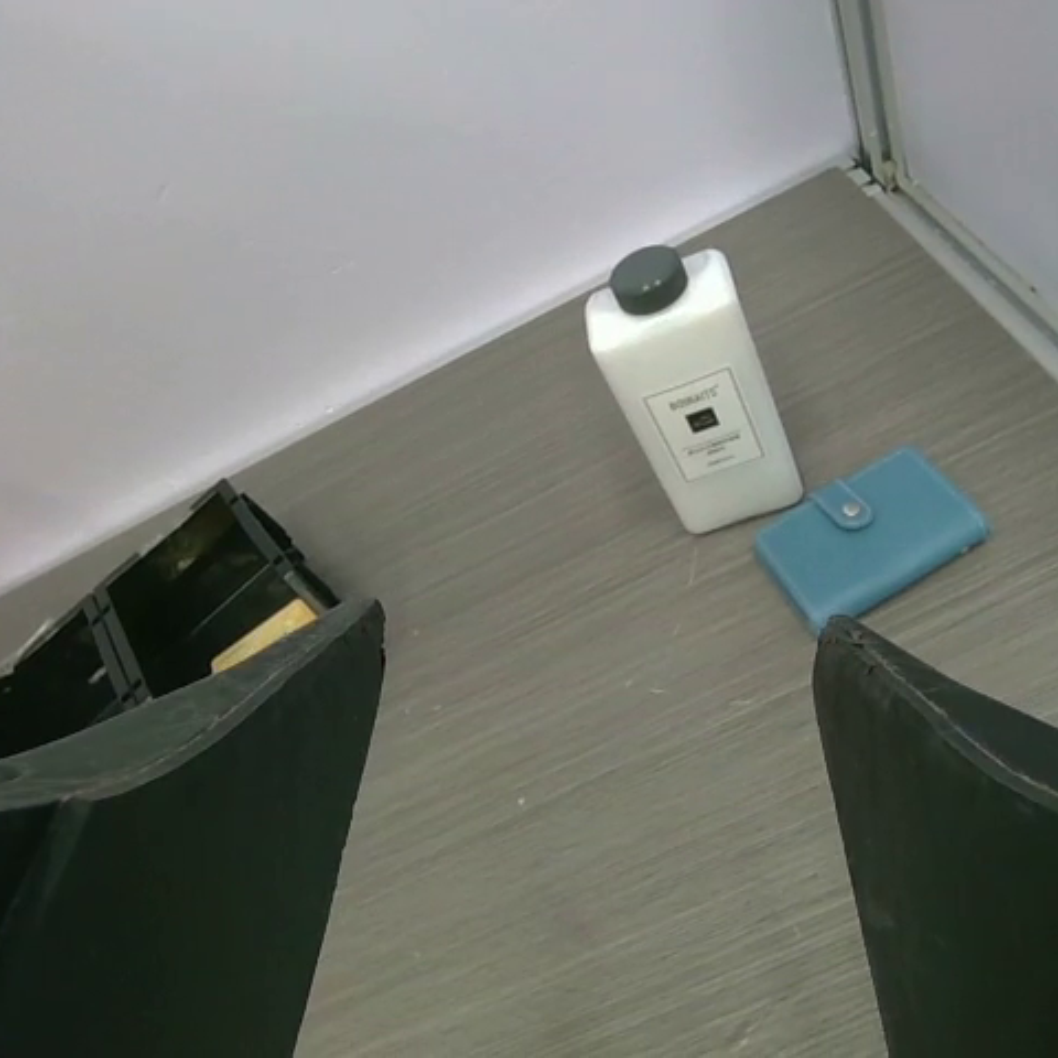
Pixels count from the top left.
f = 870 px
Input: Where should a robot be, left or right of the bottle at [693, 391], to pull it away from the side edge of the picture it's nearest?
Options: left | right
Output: left
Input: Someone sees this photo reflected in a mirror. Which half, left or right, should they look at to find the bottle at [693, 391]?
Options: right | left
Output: left
